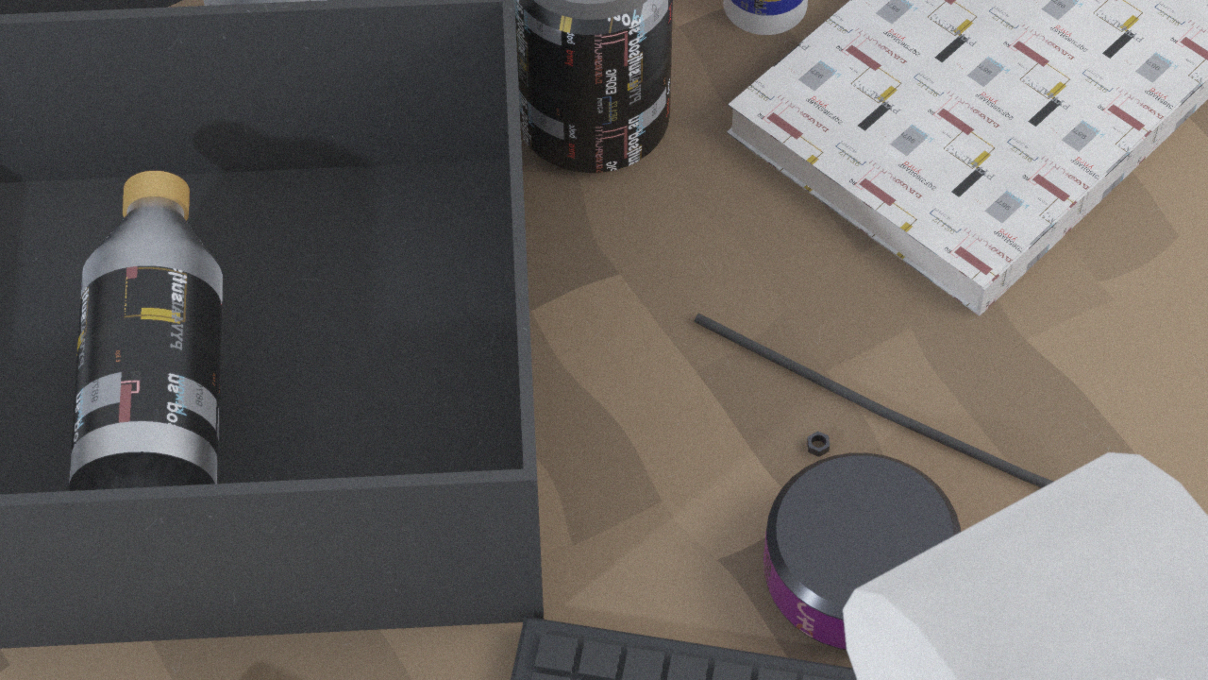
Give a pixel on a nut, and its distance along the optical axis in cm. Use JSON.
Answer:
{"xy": [821, 438], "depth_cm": 125.9}

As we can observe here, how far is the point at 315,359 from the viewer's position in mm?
1284

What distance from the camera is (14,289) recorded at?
1307mm

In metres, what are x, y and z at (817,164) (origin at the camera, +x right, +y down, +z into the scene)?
(0.103, -0.084, 1.322)

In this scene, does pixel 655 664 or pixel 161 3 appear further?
pixel 161 3

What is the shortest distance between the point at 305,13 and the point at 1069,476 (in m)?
0.67

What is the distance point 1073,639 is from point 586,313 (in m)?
0.70

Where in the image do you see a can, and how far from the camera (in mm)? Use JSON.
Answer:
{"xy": [847, 535], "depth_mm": 1193}

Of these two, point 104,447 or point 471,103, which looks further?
point 471,103

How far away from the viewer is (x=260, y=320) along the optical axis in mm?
1296

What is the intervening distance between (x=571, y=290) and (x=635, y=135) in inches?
3.26

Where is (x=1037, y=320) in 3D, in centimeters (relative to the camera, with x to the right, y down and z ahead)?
(20.5, -0.9, 129.8)

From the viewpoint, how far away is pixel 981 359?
1.29 m

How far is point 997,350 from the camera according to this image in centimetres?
128.9

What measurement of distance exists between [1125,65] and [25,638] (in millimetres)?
595

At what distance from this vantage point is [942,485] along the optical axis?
1248 millimetres

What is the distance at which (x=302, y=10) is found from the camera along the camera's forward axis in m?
1.25

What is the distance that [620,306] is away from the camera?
4.277 ft
